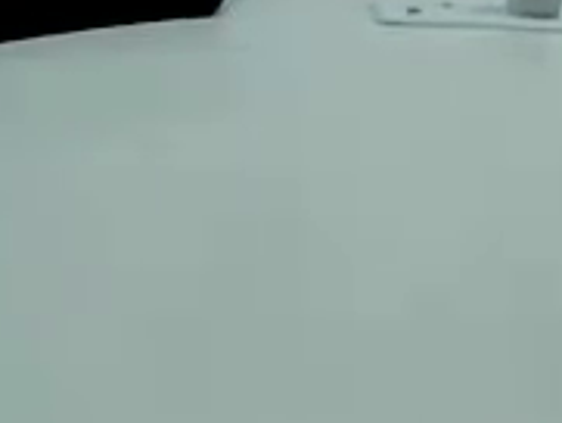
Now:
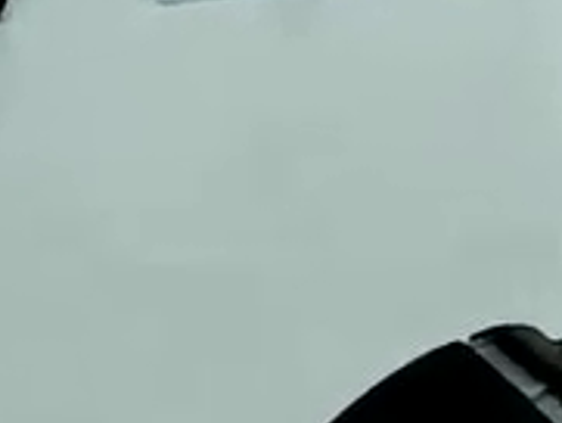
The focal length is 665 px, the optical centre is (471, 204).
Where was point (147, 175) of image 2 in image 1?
[314, 186]
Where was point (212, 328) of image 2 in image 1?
[323, 353]
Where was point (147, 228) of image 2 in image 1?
[294, 238]
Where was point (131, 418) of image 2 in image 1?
[203, 421]
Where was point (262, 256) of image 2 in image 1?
[404, 292]
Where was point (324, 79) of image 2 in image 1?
[532, 123]
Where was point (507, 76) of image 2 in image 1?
out of view
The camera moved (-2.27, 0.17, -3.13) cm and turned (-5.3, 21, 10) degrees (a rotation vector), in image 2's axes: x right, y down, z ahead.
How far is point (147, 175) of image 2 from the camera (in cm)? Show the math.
In image 1: (314, 186)
Lens distortion: too large to triangulate
Depth ≈ 26.6 cm
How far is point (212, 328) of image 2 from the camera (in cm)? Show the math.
In image 1: (323, 353)
Lens distortion: too large to triangulate
Depth ≈ 21.0 cm
